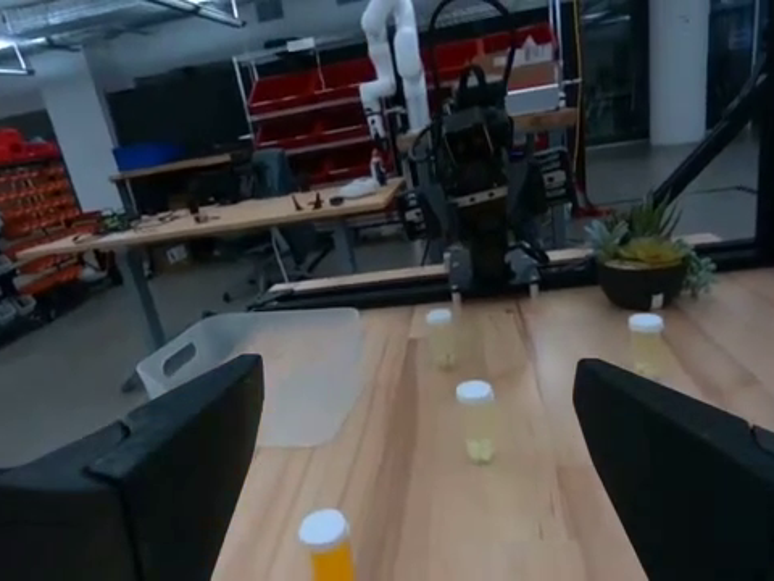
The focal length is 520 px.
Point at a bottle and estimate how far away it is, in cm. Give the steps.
Position in the image: (323, 526)
Opposite edges: (308, 548), (348, 543)
Span in pixels = √((348 - 308)² + (548 - 543)²) = 40 px
Physical span ≈ 2.2 cm
Distance from the camera = focal length · physical span / span in pixels = 520 · 2.2 / 40 = 28.6 cm
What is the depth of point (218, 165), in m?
4.225
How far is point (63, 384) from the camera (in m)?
2.944
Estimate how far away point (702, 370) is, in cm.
47.6
